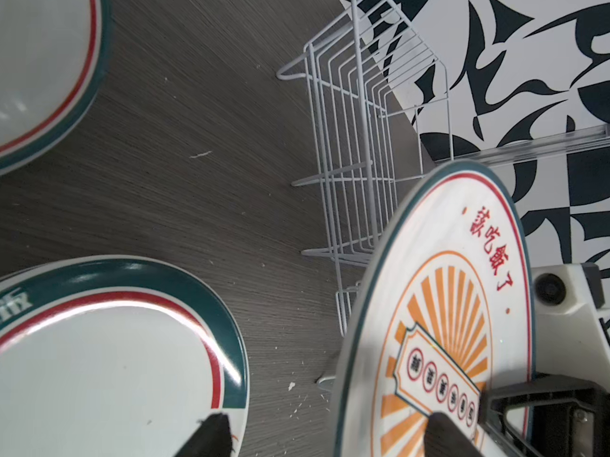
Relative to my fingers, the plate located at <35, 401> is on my left.
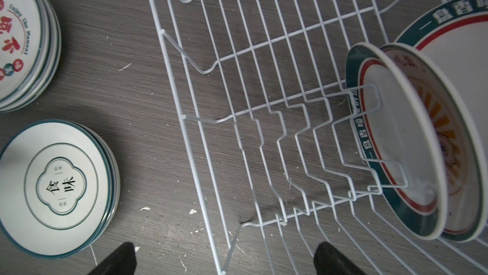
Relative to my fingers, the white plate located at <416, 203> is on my right.
